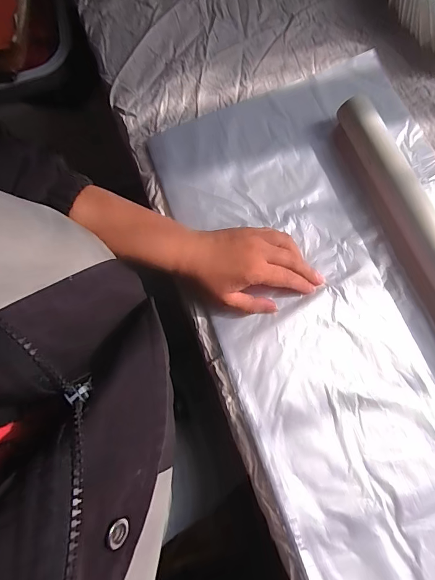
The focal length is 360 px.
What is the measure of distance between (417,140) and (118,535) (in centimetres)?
44.5

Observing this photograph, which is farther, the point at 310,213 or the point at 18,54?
the point at 18,54

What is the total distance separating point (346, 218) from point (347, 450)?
0.755 ft

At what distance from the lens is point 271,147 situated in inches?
15.75

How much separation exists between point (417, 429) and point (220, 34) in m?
0.512

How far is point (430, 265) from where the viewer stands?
33.7 centimetres

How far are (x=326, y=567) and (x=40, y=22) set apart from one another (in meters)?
0.828

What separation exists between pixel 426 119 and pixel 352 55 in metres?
0.129

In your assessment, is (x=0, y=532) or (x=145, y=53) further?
(x=145, y=53)

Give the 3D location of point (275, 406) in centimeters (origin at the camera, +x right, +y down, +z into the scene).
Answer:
(6.0, 10.7, 35.9)

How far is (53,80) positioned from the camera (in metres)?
0.605

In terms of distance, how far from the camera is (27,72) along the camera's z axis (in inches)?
21.26

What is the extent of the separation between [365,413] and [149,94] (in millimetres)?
437

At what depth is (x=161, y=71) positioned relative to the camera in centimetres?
43.4

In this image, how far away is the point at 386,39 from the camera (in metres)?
0.402

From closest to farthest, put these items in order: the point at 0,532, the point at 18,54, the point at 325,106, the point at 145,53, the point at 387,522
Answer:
the point at 0,532
the point at 387,522
the point at 325,106
the point at 145,53
the point at 18,54

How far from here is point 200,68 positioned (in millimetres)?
421

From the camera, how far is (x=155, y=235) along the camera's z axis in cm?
34.4

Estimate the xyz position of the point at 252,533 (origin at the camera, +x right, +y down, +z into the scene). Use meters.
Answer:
(0.053, 0.309, 0.518)

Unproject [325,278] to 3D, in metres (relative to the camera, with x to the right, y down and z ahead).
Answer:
(0.118, -0.016, 0.371)

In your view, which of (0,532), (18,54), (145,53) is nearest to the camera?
(0,532)

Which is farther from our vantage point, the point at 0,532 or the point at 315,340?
the point at 315,340

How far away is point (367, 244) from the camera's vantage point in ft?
1.215
